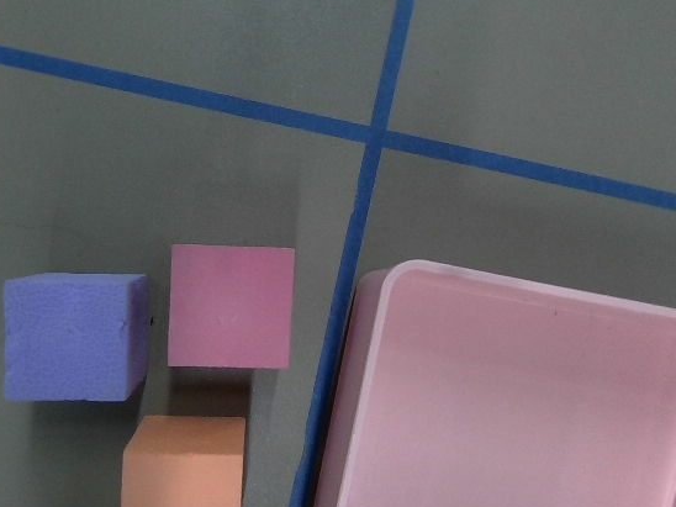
How far is it from the orange cube at (180,460) over to the purple cube at (77,328)? Give it in m.
0.082 m
Which is farther from the spot the photo was taken from, the purple cube at (77,328) or the pink tray at (501,437)?
the pink tray
The pink tray at (501,437) is how far from the pink cube at (230,313)? Give it in m.
0.189 m
The pink cube at (230,313): how wide? Give it in m.
0.059 m
